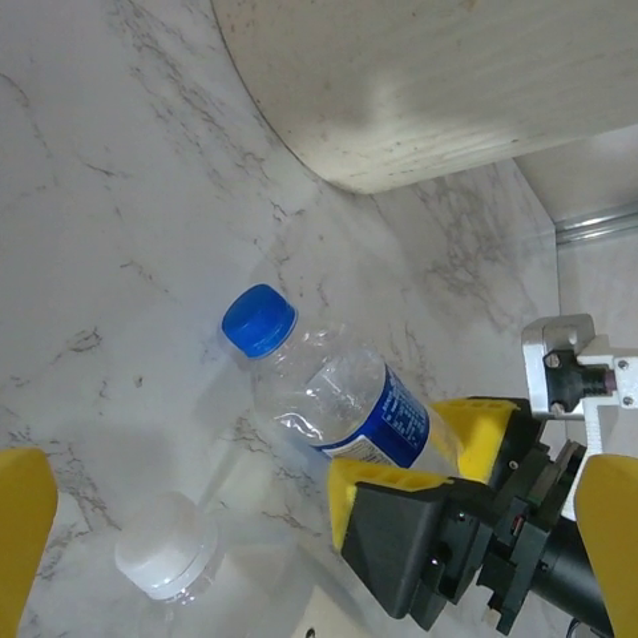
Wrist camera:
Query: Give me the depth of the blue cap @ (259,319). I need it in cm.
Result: Maybe 22.5 cm.
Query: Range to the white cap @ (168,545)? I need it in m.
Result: Close to 0.164 m.
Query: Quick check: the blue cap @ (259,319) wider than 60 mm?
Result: no
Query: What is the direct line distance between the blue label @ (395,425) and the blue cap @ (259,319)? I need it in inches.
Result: Best guess: 3.2 in.
